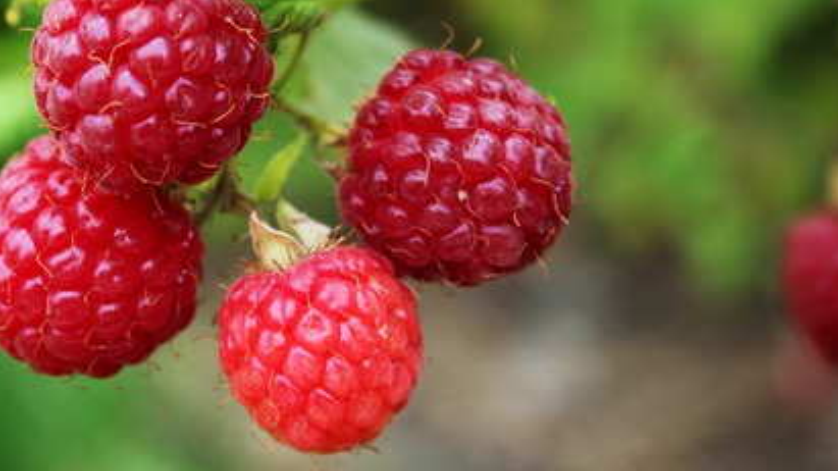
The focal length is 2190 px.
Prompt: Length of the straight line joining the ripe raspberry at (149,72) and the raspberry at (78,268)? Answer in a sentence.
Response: The straight-line distance between the ripe raspberry at (149,72) and the raspberry at (78,268) is 2.1 cm.

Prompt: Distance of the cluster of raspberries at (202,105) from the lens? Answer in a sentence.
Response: The scene depth at the cluster of raspberries at (202,105) is 16.8 cm.

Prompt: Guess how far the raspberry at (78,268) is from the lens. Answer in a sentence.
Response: From where the picture was taken, the raspberry at (78,268) is about 18.1 cm away.

